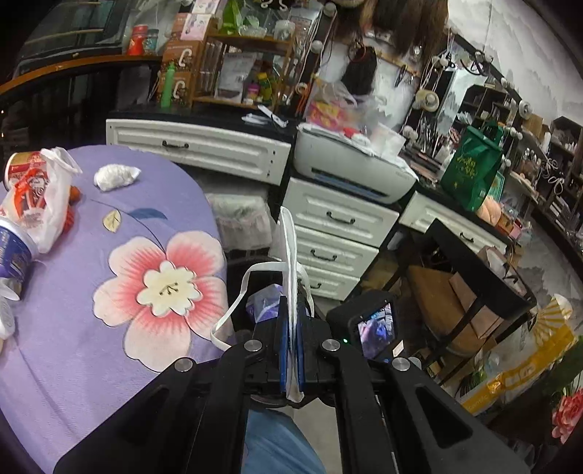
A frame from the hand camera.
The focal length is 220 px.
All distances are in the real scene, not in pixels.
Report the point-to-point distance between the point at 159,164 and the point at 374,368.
45.3 cm.
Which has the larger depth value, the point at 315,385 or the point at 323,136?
The point at 323,136.
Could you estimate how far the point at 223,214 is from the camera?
76.4 cm.
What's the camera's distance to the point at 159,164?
35.7 cm.
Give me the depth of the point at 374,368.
7.0 cm.
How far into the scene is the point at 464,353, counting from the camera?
53.6 cm.
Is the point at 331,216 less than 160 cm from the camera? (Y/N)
Y.
